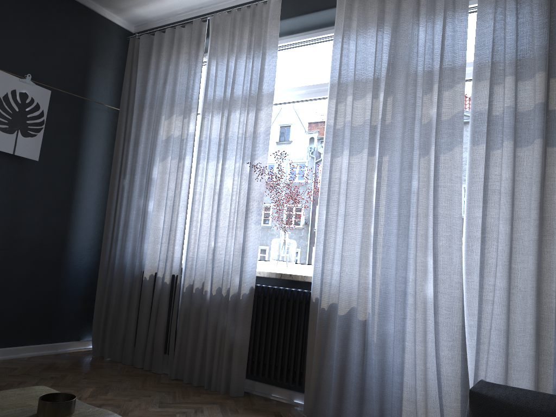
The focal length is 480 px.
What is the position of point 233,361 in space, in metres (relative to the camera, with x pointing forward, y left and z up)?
(3.19, 0.30, -0.96)

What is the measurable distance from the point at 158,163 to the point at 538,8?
9.10 feet

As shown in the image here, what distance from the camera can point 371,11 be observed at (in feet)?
9.95

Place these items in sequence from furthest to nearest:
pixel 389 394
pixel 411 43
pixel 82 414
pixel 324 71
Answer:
pixel 324 71
pixel 411 43
pixel 389 394
pixel 82 414

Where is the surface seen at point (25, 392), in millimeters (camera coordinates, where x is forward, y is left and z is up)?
(1102, 577, -404)

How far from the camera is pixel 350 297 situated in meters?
2.83

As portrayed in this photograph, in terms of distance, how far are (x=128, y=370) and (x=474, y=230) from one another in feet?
8.68

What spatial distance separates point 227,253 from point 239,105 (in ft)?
3.58

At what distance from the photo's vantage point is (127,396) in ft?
9.76

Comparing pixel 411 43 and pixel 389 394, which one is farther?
pixel 411 43

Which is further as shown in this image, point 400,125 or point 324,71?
point 324,71

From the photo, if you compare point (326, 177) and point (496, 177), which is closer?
point (496, 177)

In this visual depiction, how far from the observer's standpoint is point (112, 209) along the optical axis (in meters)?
4.14

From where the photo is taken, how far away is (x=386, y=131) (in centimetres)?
282

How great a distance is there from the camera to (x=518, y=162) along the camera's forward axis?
2.42m

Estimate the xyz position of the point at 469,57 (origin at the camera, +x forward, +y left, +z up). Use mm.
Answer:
(3047, -1211, 1006)

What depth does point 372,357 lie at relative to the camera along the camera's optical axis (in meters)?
2.67

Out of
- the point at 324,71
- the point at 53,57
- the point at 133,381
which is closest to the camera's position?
the point at 133,381

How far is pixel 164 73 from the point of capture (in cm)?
400

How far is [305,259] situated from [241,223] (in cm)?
55

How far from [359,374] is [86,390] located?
1.69 m

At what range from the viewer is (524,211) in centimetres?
238

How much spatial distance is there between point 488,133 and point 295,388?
1.95 meters
